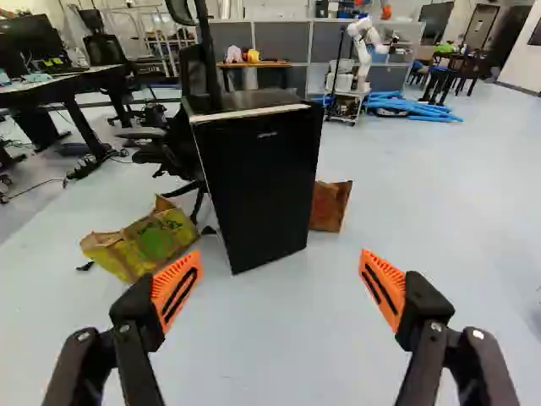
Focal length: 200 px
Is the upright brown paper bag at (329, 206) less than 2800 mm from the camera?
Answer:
yes
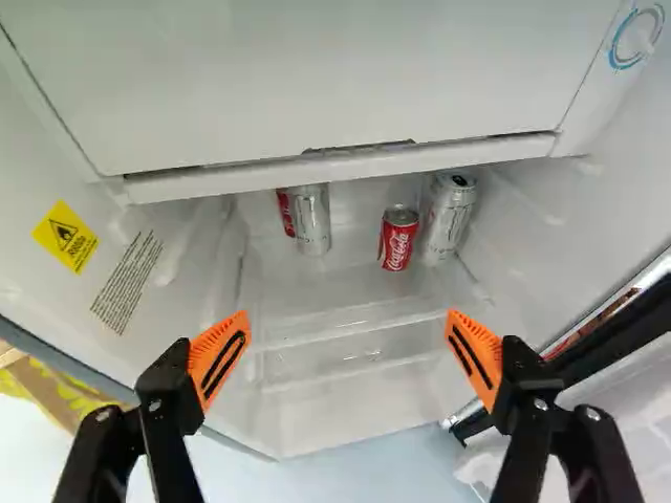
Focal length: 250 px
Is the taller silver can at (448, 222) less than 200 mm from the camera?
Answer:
no
